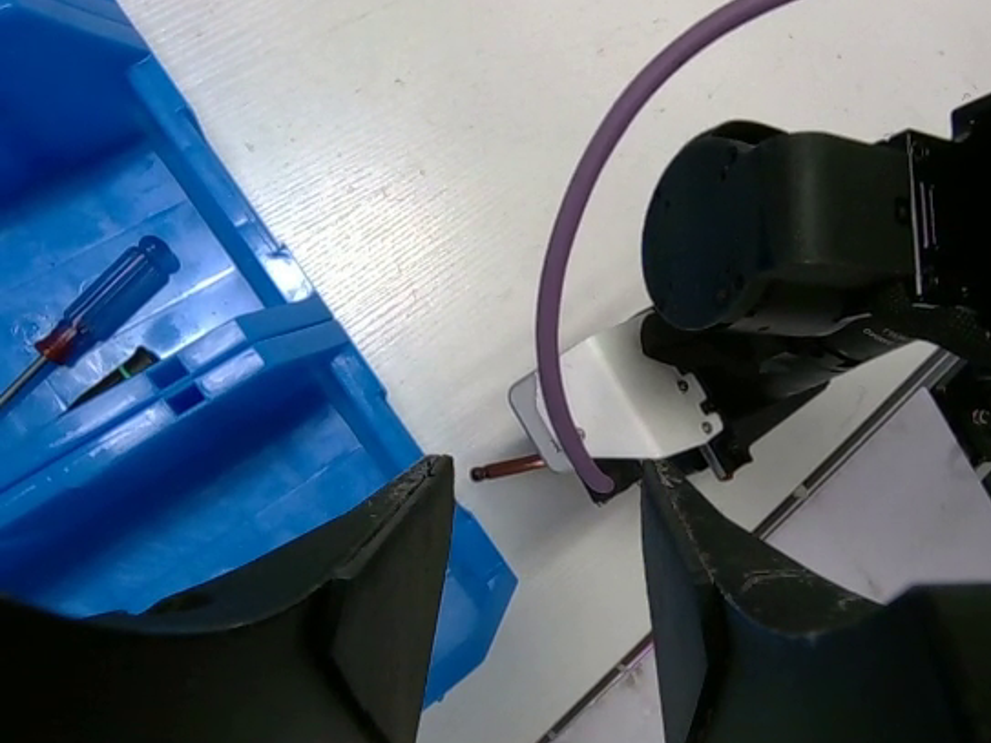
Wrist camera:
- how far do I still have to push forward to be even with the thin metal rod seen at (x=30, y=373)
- 133 millimeters.
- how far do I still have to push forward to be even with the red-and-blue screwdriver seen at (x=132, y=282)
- 176 millimeters.
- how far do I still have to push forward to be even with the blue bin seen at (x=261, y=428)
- 132 millimeters.
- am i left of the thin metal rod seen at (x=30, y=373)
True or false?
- False.
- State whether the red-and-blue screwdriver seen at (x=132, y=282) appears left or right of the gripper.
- Left.
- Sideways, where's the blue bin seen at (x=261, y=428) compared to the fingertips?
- 151 millimeters to the left.
